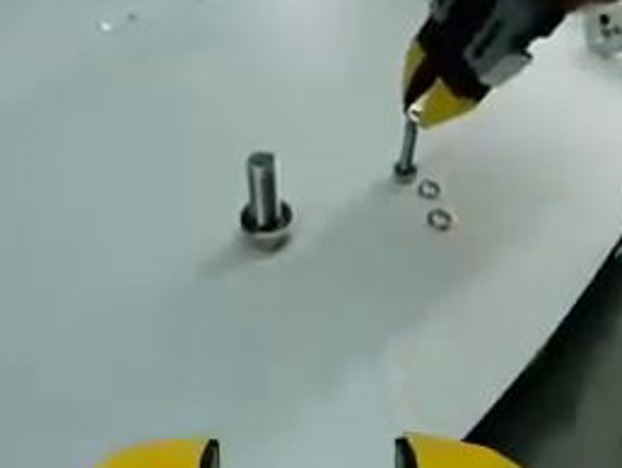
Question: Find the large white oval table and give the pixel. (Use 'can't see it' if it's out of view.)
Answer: column 27, row 232

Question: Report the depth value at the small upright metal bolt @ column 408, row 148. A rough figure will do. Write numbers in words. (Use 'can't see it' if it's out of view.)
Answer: thirty-eight centimetres

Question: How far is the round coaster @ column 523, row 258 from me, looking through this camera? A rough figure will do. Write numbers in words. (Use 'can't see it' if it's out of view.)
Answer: can't see it

